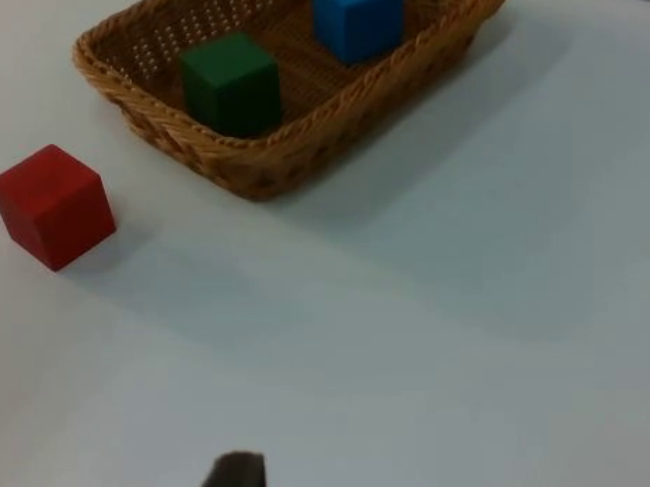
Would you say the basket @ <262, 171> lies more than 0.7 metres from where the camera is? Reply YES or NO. NO
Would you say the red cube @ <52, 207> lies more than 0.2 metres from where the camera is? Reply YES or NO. YES
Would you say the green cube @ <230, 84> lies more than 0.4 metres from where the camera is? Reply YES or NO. YES
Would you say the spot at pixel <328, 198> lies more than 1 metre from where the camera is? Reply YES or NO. NO
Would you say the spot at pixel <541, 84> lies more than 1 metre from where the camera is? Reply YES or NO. NO
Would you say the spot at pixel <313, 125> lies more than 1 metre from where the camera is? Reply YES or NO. NO
